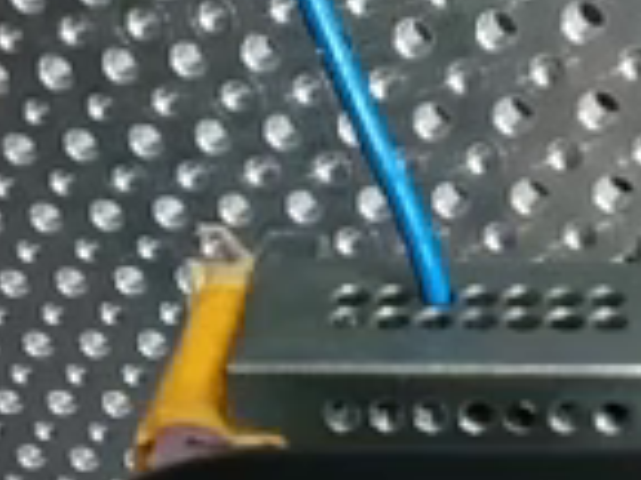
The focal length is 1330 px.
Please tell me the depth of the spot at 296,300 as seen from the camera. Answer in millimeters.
It's roughly 120 mm from the lens.

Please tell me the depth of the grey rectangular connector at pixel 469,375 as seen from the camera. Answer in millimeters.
It's roughly 108 mm from the lens.

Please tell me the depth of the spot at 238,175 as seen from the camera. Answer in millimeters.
It's roughly 336 mm from the lens.

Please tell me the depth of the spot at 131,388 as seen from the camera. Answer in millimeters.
It's roughly 390 mm from the lens.

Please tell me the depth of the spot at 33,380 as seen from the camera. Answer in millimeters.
It's roughly 407 mm from the lens.

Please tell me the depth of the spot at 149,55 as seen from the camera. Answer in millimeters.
It's roughly 331 mm from the lens.

